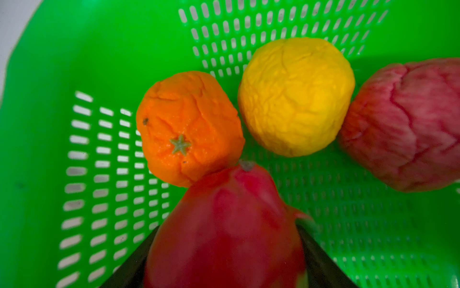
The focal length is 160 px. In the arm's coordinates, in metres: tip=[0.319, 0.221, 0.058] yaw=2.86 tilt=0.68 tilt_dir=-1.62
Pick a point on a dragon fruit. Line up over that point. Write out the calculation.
Dragon fruit: at (224, 211)
Where the gripper would land: (227, 233)
Error right in the picture ≈ 0.006 m
Error up in the picture ≈ 0.019 m
Picture right, in the arm's axes = (cos(yaw), sin(yaw)) = (cos(2.86), sin(2.86)) = (-0.961, 0.278)
Picture up, in the arm's axes = (-sin(yaw), cos(yaw)) = (-0.278, -0.961)
Move = error right × picture right + error up × picture up = 0.006 × (-0.961, 0.278) + 0.019 × (-0.278, -0.961) = (-0.011, -0.017) m
New position = tip + move = (0.319, 0.221) + (-0.011, -0.017) = (0.308, 0.204) m
Length of the move = √((-0.011)² + (-0.017)²) = 0.02025 m
Already lined up (within 0.02 m)? 0.02025 ≥ 0.02, so no
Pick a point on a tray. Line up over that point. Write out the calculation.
Tray: at (49, 100)
Where the gripper would land: (227, 233)
Error right in the picture ≈ -0.072 m
Error up in the picture ≈ 0.063 m
Picture right, in the arm's axes = (cos(yaw), sin(yaw)) = (cos(2.86), sin(2.86)) = (-0.961, 0.278)
Picture up, in the arm's axes = (-sin(yaw), cos(yaw)) = (-0.278, -0.961)
Move = error right × picture right + error up × picture up = -0.072 × (-0.961, 0.278) + 0.063 × (-0.278, -0.961) = (0.052, -0.081) m
New position = tip + move = (0.319, 0.221) + (0.052, -0.081) = (0.371, 0.140) m
Length of the move = √(0.052² + (-0.081)²) = 0.096 m
Already lined up (within 0.02 m)? 0.096 ≥ 0.02, so no
